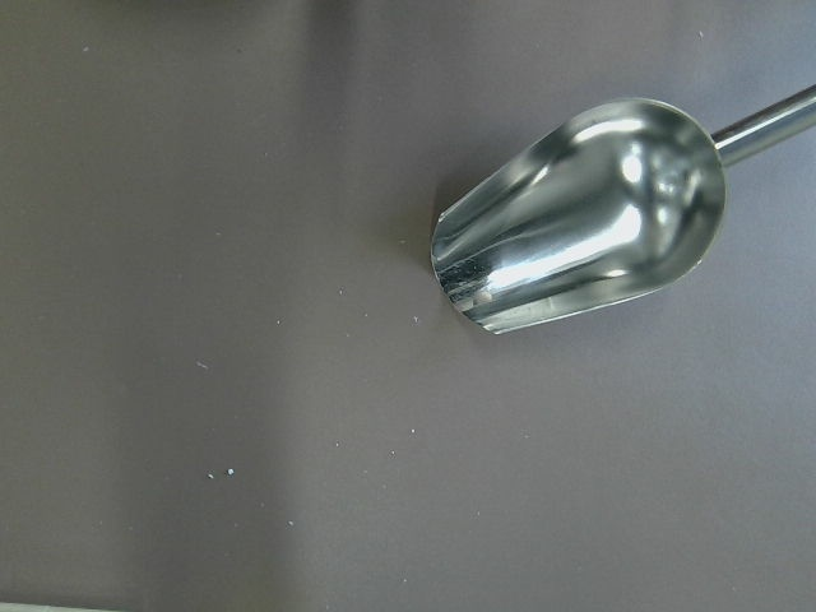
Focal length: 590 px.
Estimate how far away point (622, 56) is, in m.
0.326
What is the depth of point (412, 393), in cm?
32.8
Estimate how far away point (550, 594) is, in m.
0.342
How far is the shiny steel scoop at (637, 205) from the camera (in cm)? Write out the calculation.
True size ≈ 9.7 cm
Edge pixels: (589, 109), (674, 279)
Apparent size = √((674 - 589)² + (279 - 109)²) = 190 px
Distance = focal length × true size / apparent size = 590 × 9.7 / 190 = 30.1 cm
